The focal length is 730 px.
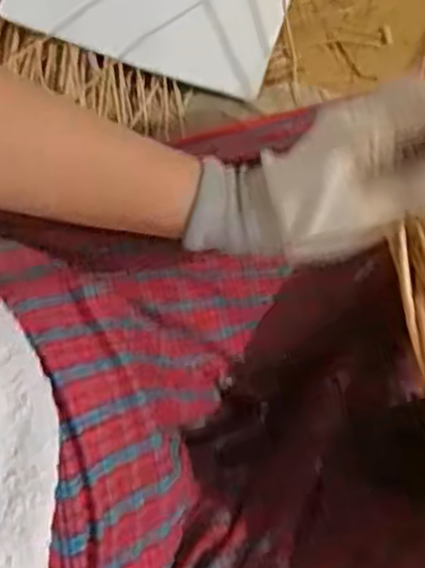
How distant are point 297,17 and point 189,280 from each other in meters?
0.598

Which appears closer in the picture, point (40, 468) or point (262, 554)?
point (40, 468)

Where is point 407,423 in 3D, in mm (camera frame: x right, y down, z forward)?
(217, 149, 854)

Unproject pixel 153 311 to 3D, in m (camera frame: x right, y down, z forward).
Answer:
(-0.039, 0.017, 0.497)

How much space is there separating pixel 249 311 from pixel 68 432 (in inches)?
6.19

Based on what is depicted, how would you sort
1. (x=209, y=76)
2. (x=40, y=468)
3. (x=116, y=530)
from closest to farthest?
(x=40, y=468) < (x=116, y=530) < (x=209, y=76)

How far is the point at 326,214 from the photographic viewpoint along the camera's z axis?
38.4 centimetres

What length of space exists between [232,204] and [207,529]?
9.28 inches

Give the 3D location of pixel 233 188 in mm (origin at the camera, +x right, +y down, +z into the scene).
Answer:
(12, -55, 411)

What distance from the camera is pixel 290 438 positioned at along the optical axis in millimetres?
613

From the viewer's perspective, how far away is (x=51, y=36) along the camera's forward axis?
0.840 m

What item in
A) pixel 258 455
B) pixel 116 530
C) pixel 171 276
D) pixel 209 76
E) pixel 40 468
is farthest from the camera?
pixel 209 76

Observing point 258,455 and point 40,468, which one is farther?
point 258,455

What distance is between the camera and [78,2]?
85.6 cm

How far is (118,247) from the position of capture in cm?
50.2

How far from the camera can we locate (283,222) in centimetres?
39.1

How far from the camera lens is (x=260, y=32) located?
3.101ft

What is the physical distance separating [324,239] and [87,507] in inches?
7.39

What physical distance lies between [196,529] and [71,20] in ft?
1.962

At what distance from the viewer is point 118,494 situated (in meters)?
0.436

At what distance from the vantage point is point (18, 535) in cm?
36.0

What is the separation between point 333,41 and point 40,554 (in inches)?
31.70

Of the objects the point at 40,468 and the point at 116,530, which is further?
the point at 116,530
